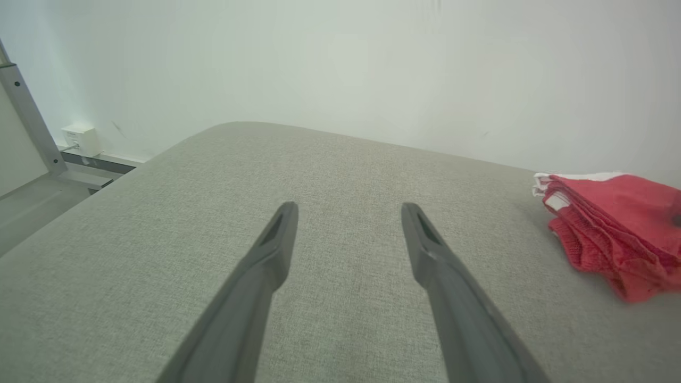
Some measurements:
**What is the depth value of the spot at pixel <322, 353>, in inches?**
7.0 in

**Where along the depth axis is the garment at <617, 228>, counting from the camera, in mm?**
211 mm

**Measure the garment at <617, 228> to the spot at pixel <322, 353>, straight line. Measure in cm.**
26.7 cm

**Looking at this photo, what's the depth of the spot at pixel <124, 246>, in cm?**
22.7 cm

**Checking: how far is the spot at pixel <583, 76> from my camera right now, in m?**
0.520 m

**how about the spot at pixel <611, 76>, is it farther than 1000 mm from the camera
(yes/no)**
No

